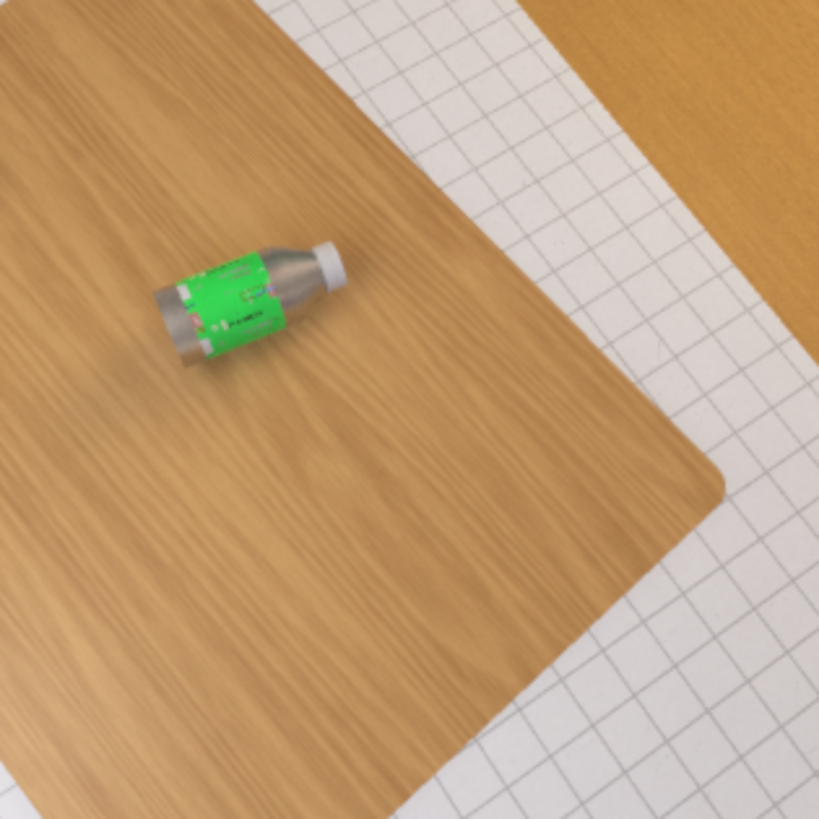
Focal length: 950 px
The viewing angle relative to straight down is 19 deg.
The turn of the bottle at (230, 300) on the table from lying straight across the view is 25 deg.
